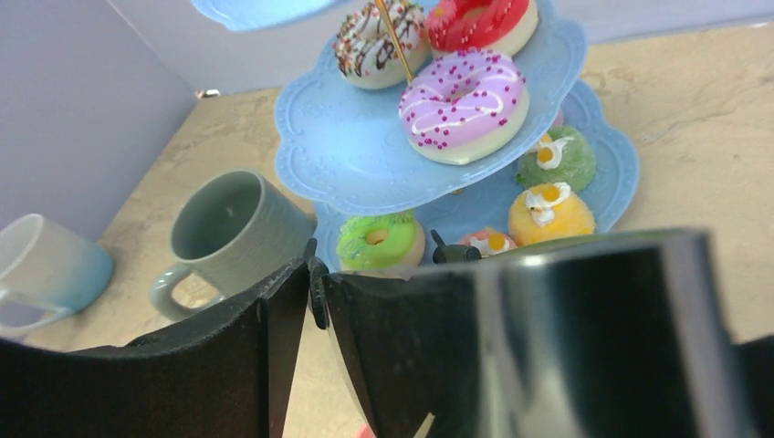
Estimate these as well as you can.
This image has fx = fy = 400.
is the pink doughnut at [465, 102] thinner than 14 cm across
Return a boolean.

true

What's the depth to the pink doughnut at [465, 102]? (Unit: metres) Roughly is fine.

roughly 0.19 m

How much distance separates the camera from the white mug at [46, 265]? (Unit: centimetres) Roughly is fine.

roughly 40 cm

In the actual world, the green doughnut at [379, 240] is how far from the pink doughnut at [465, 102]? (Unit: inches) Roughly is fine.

roughly 5 in

